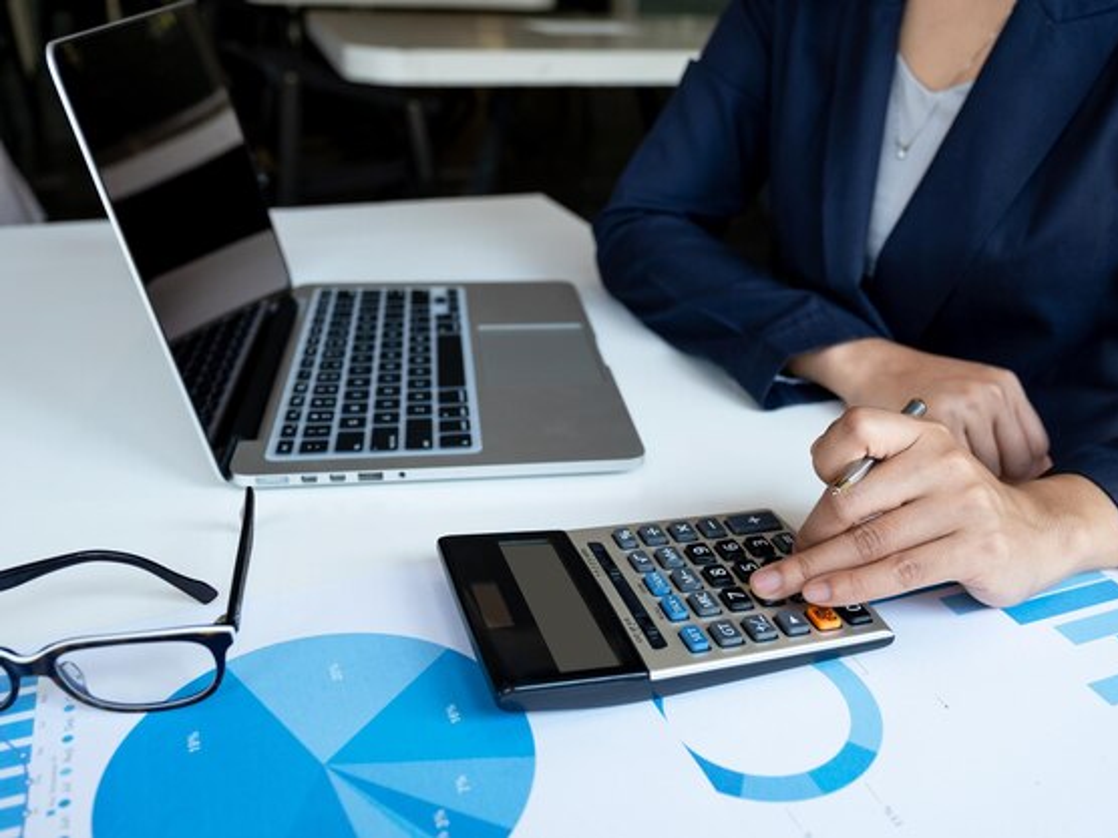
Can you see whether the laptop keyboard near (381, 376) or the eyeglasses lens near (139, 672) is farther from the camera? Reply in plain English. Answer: Comparing the eyeglasses lens near (139, 672) and the laptop keyboard near (381, 376), the more distant object is the laptop keyboard.
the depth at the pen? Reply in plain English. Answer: The pen sits 62.9 centimeters from the camera.
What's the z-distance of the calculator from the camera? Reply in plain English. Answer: The photo places the calculator at a depth of 59.6 centimeters.
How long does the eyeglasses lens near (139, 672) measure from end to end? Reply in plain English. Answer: End to end, the eyeglasses lens near (139, 672) spans about 5.9 centimeters.
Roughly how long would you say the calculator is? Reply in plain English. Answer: The span of the calculator along its longest direction is 16.8 centimeters.
